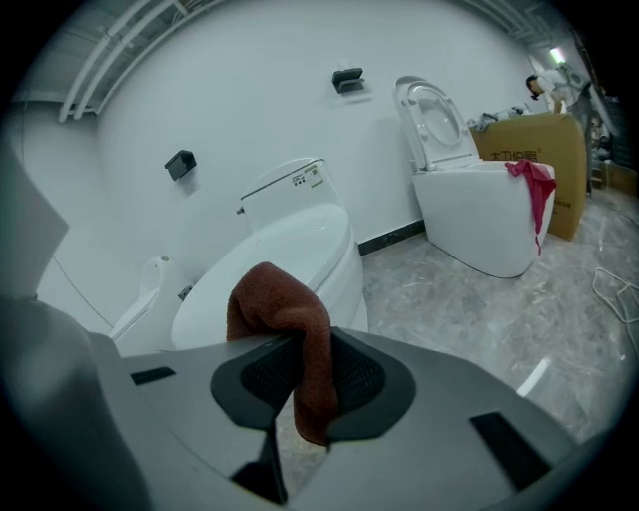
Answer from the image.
distant one of pixel (446, 186), pixel (441, 211)	pixel (441, 211)
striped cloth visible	N
brown cloth pixel	(289, 325)
